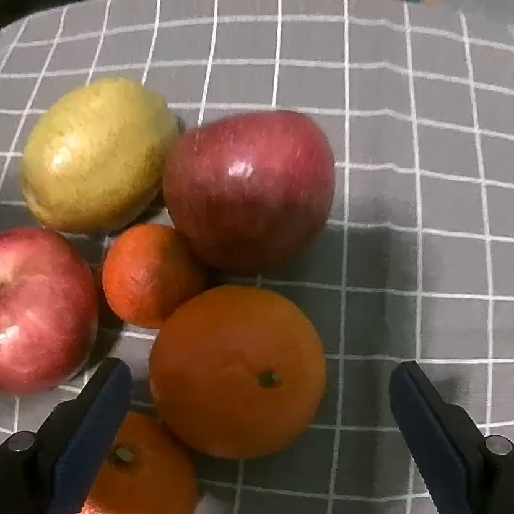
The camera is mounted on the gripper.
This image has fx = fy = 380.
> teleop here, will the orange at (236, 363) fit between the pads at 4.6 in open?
yes
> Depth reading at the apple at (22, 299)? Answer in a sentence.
The depth of the apple at (22, 299) is 4.7 in.
